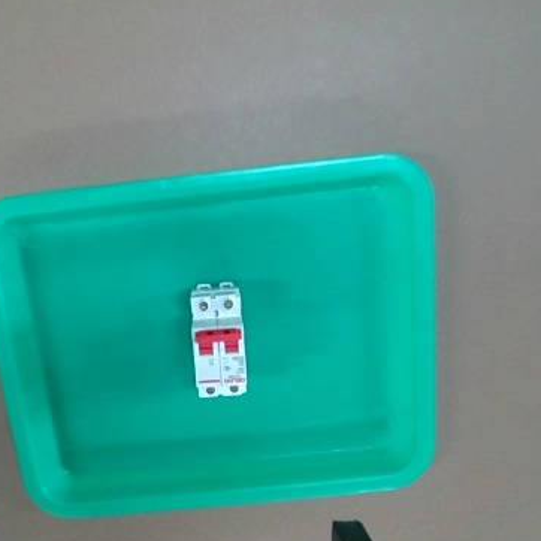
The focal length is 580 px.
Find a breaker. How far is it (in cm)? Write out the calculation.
Pixel: (217, 305)
Endpoints: (194, 342), (244, 338)
Span in the image = sqrt((244 - 194)^2 + (342 - 338)^2) = 50 px
True span ≈ 3.5 cm
Distance = focal length * true span / span in the image = 580 * 3.5 / 50 = 40.6 cm
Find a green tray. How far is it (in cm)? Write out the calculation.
Pixel: (91, 271)
Endpoints: (198, 175), (235, 503)
Span in the image = sqrt((235 - 198)^2 + (503 - 175)^2) = 330 px
True span ≈ 26.3 cm
Distance = focal length * true span / span in the image = 580 * 26.3 / 330 = 46.2 cm
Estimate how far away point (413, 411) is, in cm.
45.9
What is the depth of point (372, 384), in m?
0.47
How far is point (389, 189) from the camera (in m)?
0.42
